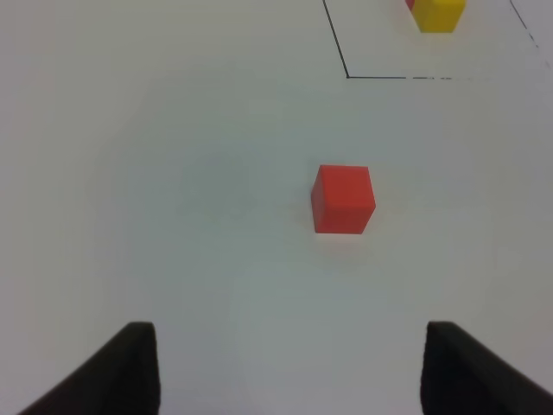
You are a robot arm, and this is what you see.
From the camera, how far is the red block at (343, 199) in metres? Not visible? Then just say "absent".
0.379
What is the depth value of the surface at (294, 219) in metres?
0.412
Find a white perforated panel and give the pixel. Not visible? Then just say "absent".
absent
